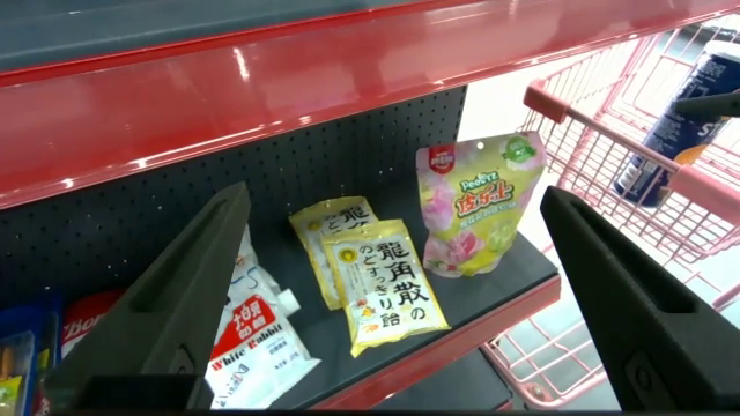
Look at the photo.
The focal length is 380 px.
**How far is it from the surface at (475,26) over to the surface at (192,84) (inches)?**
5.1

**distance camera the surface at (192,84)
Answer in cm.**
13.9

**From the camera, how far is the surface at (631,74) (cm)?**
72.9

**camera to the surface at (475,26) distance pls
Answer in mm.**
177

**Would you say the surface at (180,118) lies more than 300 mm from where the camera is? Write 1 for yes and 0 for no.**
0

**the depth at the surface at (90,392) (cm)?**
6.2

